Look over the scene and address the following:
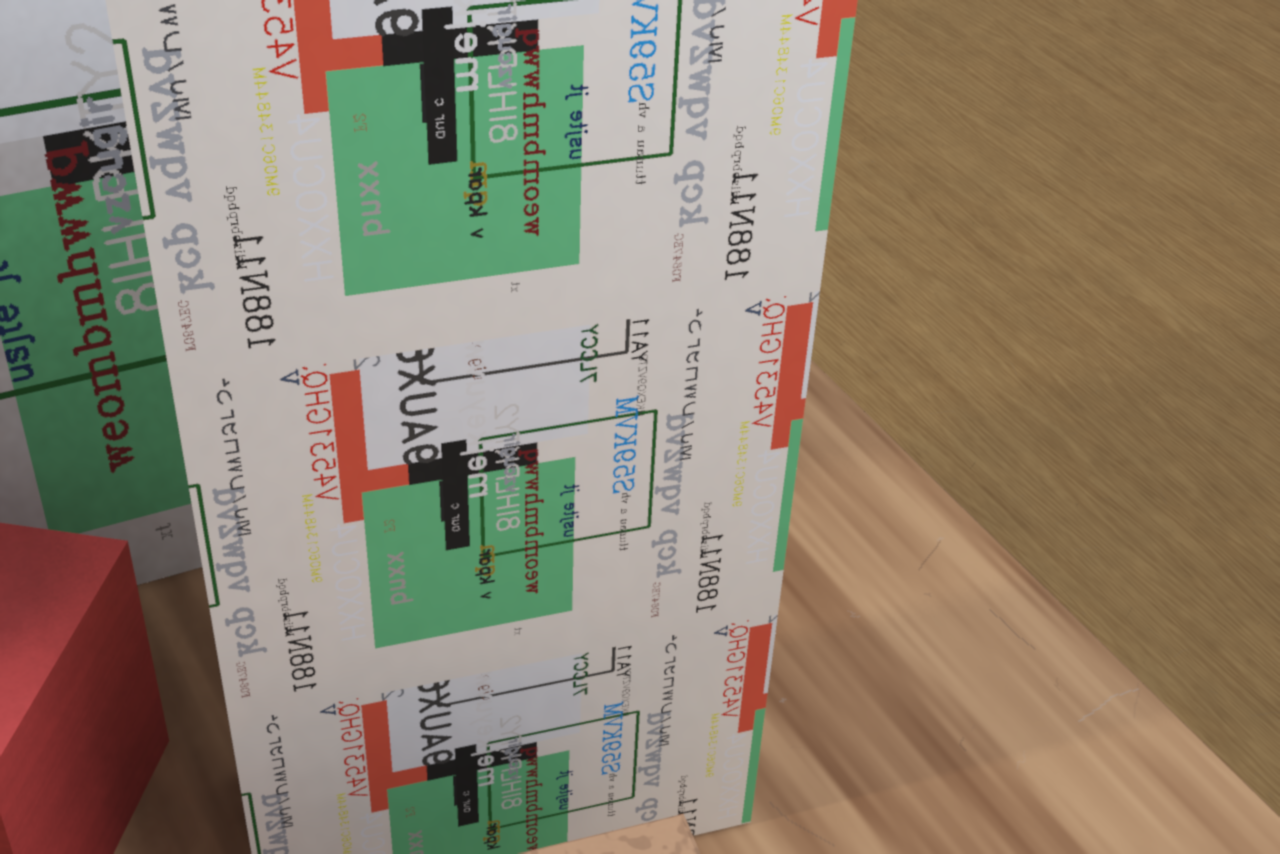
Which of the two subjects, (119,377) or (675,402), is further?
(119,377)

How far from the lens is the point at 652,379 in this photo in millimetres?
228

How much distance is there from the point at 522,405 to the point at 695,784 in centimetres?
9.4

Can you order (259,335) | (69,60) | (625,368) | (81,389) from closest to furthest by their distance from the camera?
(259,335), (625,368), (69,60), (81,389)

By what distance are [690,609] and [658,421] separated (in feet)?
0.130

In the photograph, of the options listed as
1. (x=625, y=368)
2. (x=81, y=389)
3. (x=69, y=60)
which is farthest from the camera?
(x=81, y=389)

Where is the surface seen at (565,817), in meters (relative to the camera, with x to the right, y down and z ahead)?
(-0.013, 0.066, 0.283)

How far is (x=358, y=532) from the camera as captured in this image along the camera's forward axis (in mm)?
229

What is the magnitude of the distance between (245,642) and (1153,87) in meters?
2.544

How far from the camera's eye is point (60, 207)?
284 millimetres

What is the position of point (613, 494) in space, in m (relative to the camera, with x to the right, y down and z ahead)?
(-0.004, 0.010, 0.240)

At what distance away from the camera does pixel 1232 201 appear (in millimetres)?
2310

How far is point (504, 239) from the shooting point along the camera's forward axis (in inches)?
8.15

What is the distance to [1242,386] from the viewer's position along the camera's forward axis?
77.75 inches

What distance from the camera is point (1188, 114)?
2505 mm

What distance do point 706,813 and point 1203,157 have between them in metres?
2.303

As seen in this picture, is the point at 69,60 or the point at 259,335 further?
the point at 69,60

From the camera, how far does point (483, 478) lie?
0.230m

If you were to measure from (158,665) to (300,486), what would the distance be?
0.120 meters

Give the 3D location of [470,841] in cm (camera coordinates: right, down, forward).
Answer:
(-2.8, 6.9, 27.9)

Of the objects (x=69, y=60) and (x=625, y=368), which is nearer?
(x=625, y=368)

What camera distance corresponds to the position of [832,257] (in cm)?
215.8

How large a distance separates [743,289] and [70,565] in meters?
0.125
